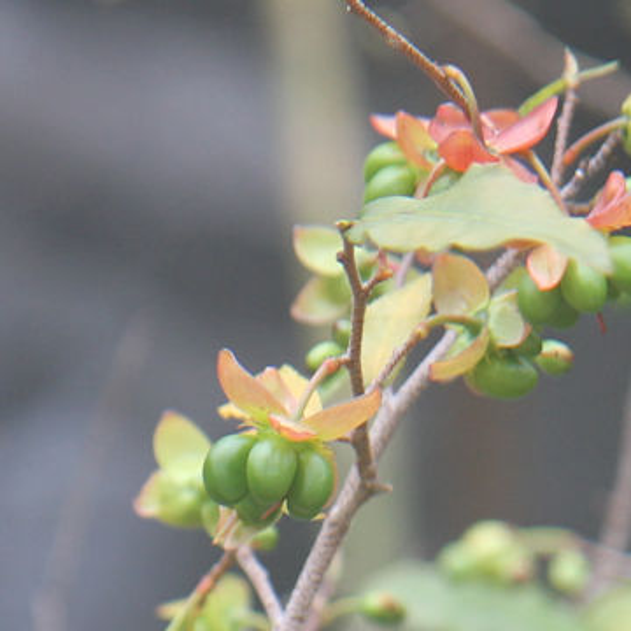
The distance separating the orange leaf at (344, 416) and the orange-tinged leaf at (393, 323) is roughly 21 millimetres.
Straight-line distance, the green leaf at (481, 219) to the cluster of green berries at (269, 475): 40 millimetres.
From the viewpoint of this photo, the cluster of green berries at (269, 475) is 172 millimetres away.
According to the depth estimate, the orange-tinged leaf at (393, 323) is 188 millimetres from the camera.
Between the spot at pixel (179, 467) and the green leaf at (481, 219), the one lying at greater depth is the spot at pixel (179, 467).
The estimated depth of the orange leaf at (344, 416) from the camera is 171 millimetres.
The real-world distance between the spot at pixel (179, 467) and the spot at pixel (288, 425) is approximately 43 millimetres.
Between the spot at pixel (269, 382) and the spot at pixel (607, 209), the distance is 47 millimetres.
